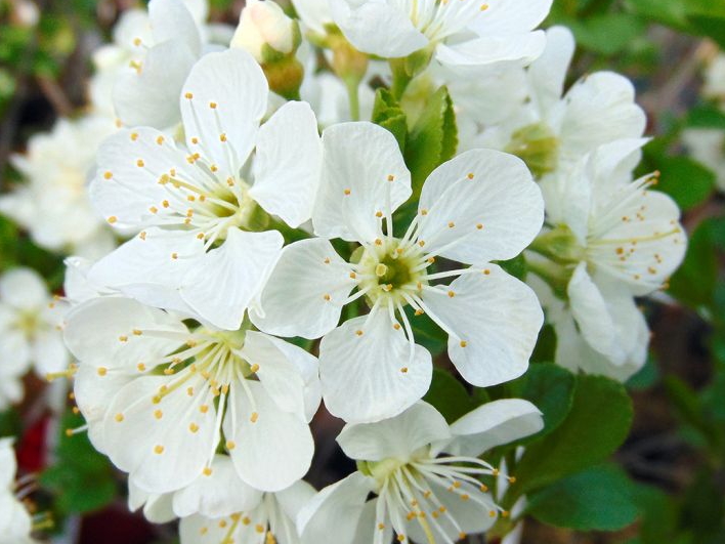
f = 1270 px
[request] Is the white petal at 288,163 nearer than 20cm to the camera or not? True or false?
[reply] True
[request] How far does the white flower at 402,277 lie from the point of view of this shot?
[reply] Around 14.1cm
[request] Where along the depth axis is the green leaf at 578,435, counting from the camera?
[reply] Around 14.6cm
